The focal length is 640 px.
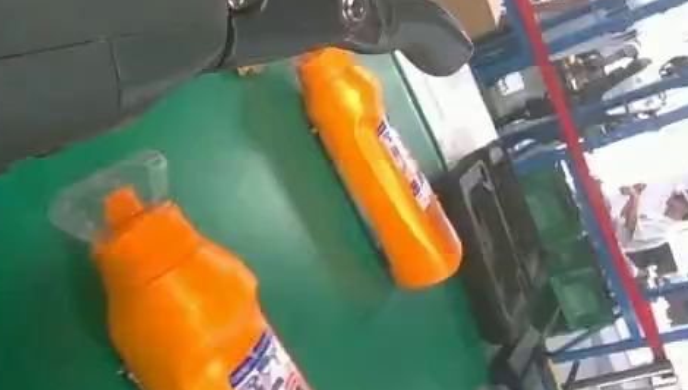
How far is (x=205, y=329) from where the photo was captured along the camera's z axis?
0.972 feet

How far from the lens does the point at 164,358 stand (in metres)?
0.292

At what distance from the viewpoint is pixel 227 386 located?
30.3 centimetres

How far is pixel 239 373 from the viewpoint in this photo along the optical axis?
1.020 ft

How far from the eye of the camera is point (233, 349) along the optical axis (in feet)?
1.013
